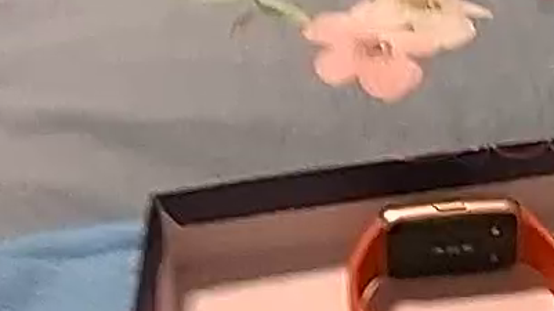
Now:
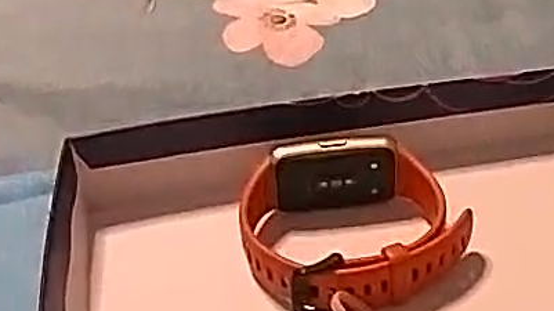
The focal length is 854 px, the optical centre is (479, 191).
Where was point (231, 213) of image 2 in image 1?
[337, 279]
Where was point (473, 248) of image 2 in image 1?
out of view
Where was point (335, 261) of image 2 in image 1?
out of view
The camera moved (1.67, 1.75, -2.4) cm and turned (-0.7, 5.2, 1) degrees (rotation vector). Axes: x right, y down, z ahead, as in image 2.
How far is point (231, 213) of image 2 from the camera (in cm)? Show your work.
Same point in image 1: (337, 279)
Lens distortion: too large to triangulate
Depth by eye ≈ 28.4 cm
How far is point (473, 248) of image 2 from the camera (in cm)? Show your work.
Same point in image 1: out of view, so can't triangulate
Depth by eye ≈ 27.8 cm
